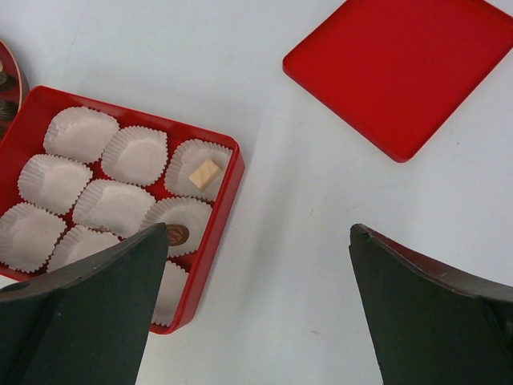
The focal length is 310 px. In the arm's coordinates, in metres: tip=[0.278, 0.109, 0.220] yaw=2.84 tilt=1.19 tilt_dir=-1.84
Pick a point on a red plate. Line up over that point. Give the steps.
Red plate: at (393, 64)
Going straight down, the gripper lands at: (274, 265)
Error right in the image ≈ 0.155 m
Error up in the image ≈ 0.244 m
Image right, in the arm's axes = (cos(yaw), sin(yaw)) = (cos(2.84), sin(2.84)) = (-0.955, 0.297)
Image up, in the arm's axes = (-sin(yaw), cos(yaw)) = (-0.297, -0.955)
Move = error right * image right + error up * image up = 0.155 * (-0.955, 0.297) + 0.244 * (-0.297, -0.955) = (-0.220, -0.187) m
New position = tip + move = (0.278, 0.109) + (-0.220, -0.187) = (0.058, -0.078) m
Distance to move = sqrt((-0.220)^2 + (-0.187)^2) = 0.289 m
Already lined up (within 0.02 m)? 0.289 >= 0.02, so no
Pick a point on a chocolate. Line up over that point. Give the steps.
Chocolate: at (177, 232)
Going straight down, the gripper lands at: (274, 265)
Error right in the image ≈ -0.104 m
Error up in the image ≈ 0.036 m
Image right, in the arm's axes = (cos(yaw), sin(yaw)) = (cos(2.84), sin(2.84)) = (-0.955, 0.297)
Image up, in the arm's axes = (-sin(yaw), cos(yaw)) = (-0.297, -0.955)
Move = error right * image right + error up * image up = -0.104 * (-0.955, 0.297) + 0.036 * (-0.297, -0.955) = (0.089, -0.065) m
New position = tip + move = (0.278, 0.109) + (0.089, -0.065) = (0.367, 0.044) m
Distance to move = sqrt(0.089^2 + (-0.065)^2) = 0.110 m
Already lined up (within 0.02 m)? 0.110 >= 0.02, so no
